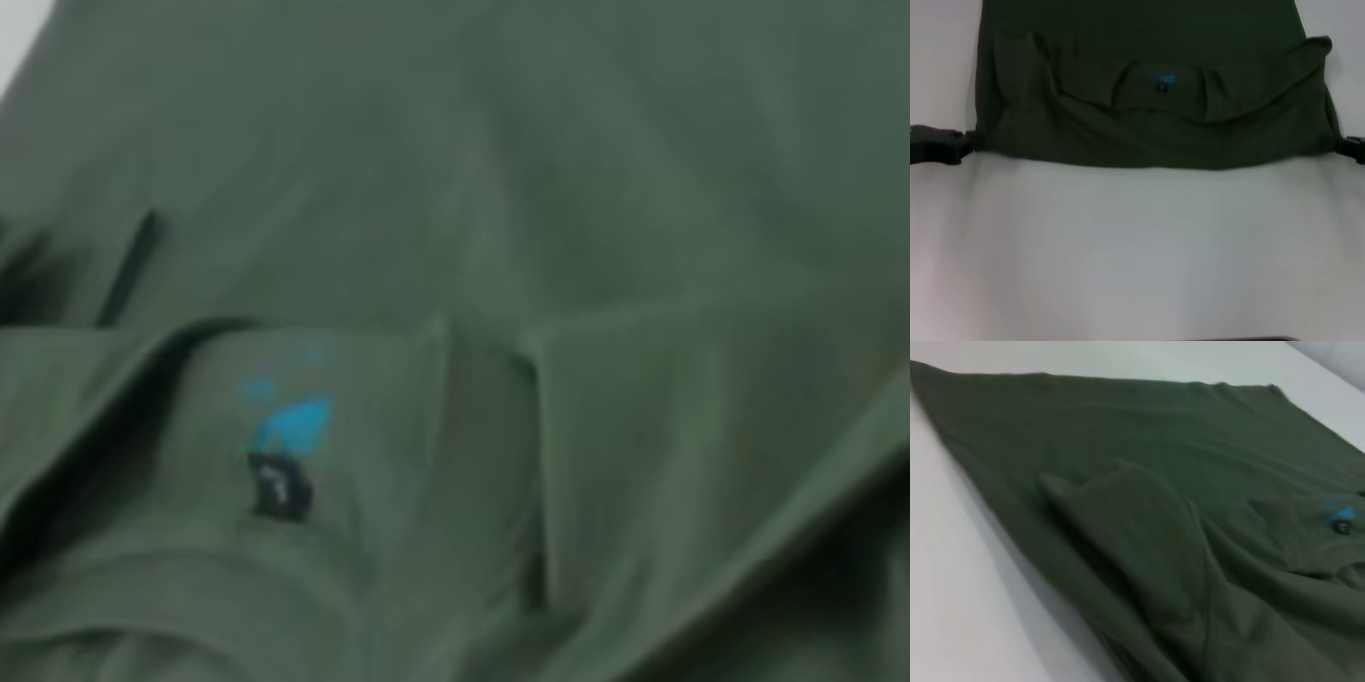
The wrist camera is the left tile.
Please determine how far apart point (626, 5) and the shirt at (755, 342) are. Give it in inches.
6.1 in

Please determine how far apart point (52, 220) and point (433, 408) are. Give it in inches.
9.1 in

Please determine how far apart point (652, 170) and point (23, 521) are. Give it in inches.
6.8 in

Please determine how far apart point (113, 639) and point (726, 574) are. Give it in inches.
6.1 in

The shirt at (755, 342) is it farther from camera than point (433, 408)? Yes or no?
no

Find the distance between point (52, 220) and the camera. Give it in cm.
58.1 cm

